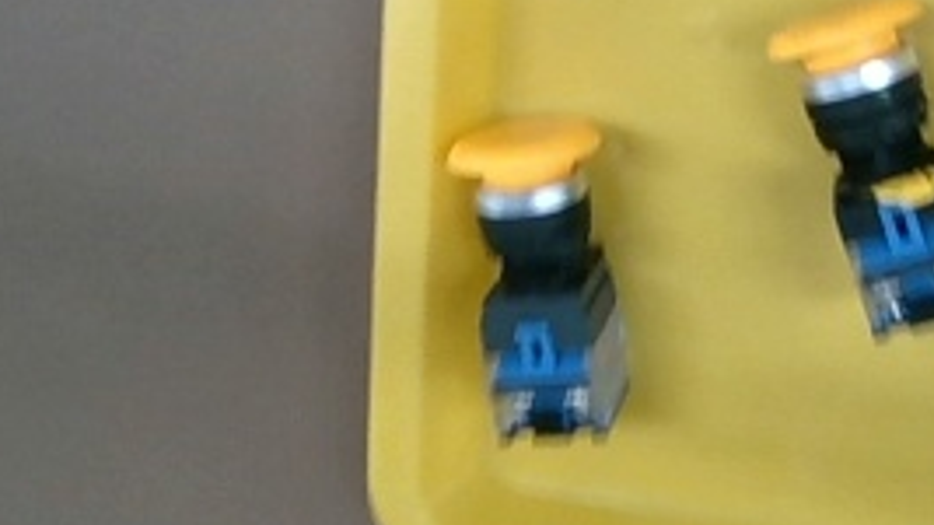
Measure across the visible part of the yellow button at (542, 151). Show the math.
True size ≈ 3.7 cm
Edge pixels: (449, 162), (595, 146)
Size in the image = √((595 - 449)² + (162 - 146)²) = 147 px
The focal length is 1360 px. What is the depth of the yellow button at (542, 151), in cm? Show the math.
Depth = focal length · true size / size in the image = 1360 · 3.7 / 147 = 34.2 cm
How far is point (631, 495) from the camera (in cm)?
38.9
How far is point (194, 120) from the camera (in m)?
0.391
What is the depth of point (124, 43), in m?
0.390
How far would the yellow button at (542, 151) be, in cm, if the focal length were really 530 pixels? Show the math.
Depth = focal length · true size / size in the image = 530 · 3.7 / 147 = 13.3 cm
